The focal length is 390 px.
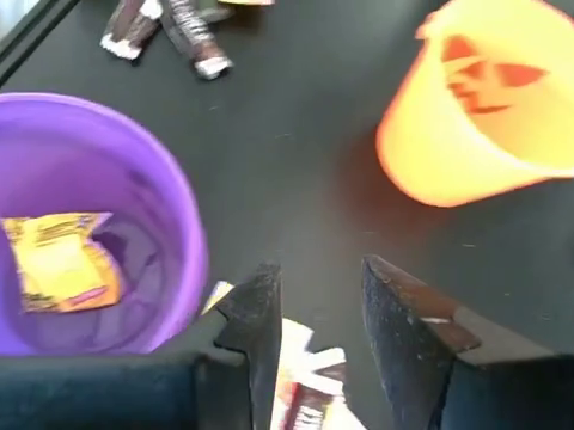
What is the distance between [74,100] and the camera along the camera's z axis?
0.598 ft

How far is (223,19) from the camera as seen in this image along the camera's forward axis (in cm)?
35.6

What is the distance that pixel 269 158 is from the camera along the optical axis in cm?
32.4

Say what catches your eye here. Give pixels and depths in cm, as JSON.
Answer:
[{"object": "wrapper", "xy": [291, 400], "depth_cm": 25.9}]

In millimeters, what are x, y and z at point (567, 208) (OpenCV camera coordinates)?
(272, -6, 378)

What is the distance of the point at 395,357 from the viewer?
8.4cm

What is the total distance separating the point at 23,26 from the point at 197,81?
0.145 m

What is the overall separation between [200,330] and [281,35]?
1.167 ft

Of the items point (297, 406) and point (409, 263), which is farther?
point (409, 263)

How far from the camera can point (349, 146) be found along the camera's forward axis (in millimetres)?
346

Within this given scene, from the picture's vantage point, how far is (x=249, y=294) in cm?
8.0

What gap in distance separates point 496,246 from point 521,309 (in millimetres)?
57

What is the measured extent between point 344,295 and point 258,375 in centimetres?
24.3

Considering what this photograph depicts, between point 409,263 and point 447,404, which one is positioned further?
point 409,263

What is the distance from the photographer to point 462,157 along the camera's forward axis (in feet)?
0.838

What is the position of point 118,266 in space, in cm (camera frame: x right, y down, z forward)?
(-11.6, 3.6, 26.7)

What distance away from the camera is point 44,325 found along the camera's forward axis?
0.797ft

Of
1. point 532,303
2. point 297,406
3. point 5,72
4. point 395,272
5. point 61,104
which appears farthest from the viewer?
point 532,303
